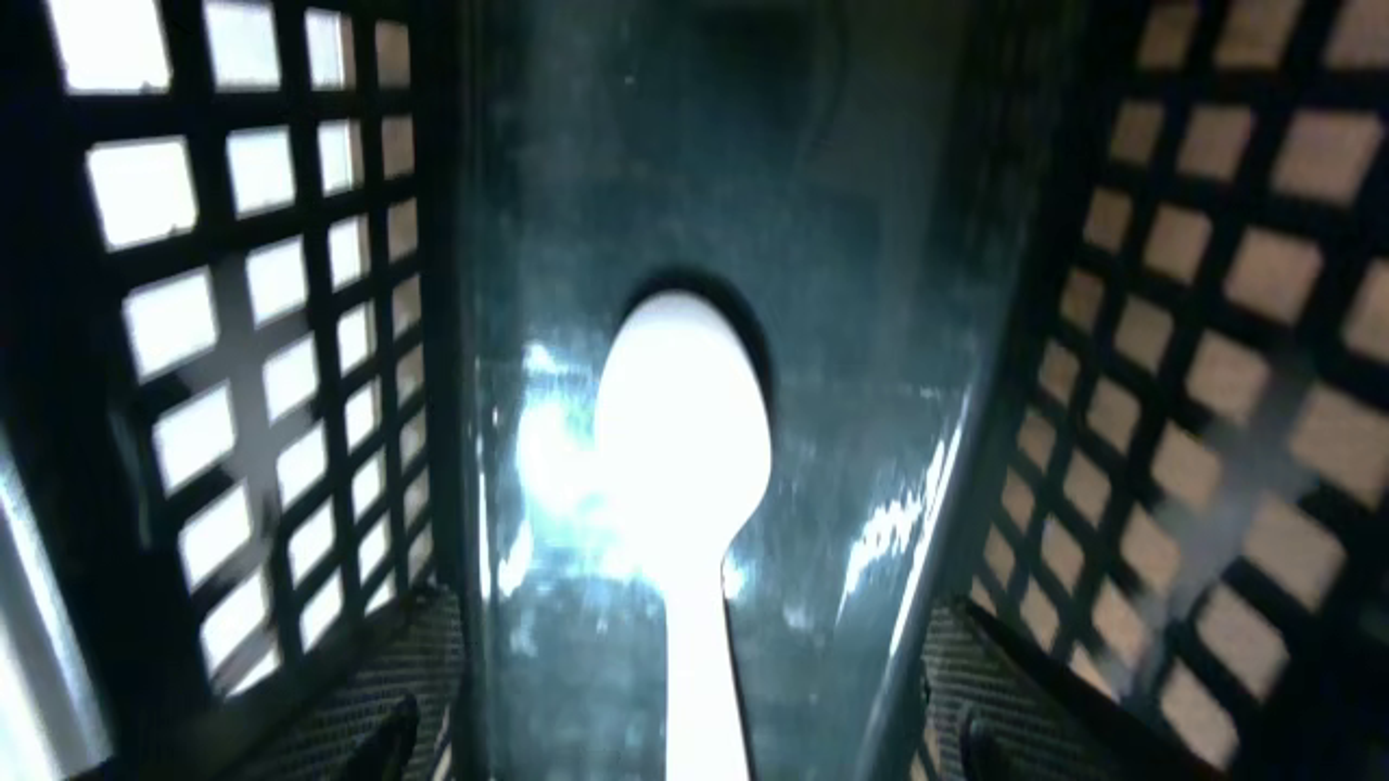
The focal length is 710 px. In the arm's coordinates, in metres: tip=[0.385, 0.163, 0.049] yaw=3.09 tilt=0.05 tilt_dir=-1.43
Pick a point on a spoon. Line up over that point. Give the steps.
Spoon: at (682, 434)
Where the gripper would land: (690, 491)
Error right in the picture ≈ -0.002 m
Error up in the picture ≈ 0.012 m
Picture right, in the arm's axes = (cos(yaw), sin(yaw)) = (cos(3.09), sin(3.09)) = (-0.999, 0.052)
Picture up, in the arm's axes = (-sin(yaw), cos(yaw)) = (-0.052, -0.999)
Move = error right × picture right + error up × picture up = -0.002 × (-0.999, 0.052) + 0.012 × (-0.052, -0.999) = (0.001, -0.012) m
Goal = tip + move = (0.385, 0.163) + (0.001, -0.012) = (0.386, 0.151) m
Length of the move = √(0.001² + (-0.012)²) = 0.012 m
Lined up to begin with (within 0.02 m)? 0.012 < 0.02, so yes
